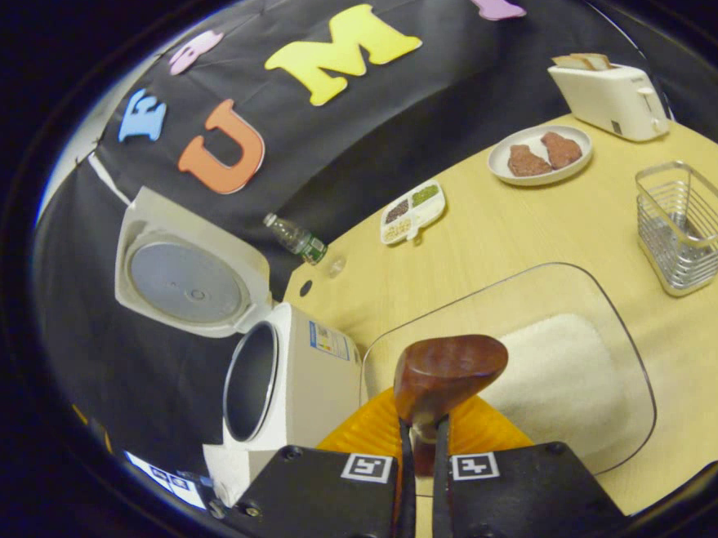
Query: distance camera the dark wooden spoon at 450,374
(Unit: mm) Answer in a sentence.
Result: The scene depth at the dark wooden spoon at 450,374 is 64 millimetres.
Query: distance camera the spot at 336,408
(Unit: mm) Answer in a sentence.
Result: The image puts the spot at 336,408 at a depth of 248 millimetres.
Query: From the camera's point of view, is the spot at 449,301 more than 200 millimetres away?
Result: Yes.
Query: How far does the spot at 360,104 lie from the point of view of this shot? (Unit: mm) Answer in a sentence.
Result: From the lens, the spot at 360,104 is about 576 millimetres away.
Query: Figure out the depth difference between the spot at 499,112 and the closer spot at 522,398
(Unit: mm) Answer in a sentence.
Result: Relative to the camera, the spot at 499,112 is deeper than the spot at 522,398 by 344 millimetres.
